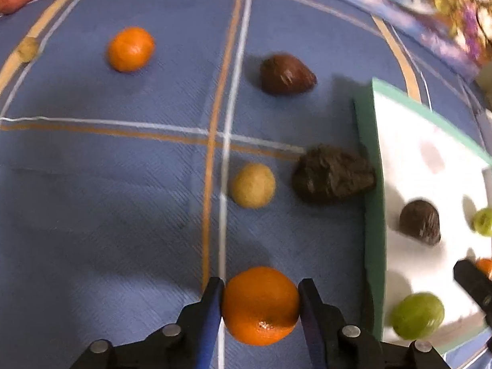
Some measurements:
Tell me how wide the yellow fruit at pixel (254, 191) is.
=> 2.6 cm
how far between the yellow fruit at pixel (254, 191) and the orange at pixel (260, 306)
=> 6.2 cm
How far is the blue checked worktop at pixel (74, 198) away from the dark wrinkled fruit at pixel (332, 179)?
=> 15.7 cm
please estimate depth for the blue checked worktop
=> 11.9 cm
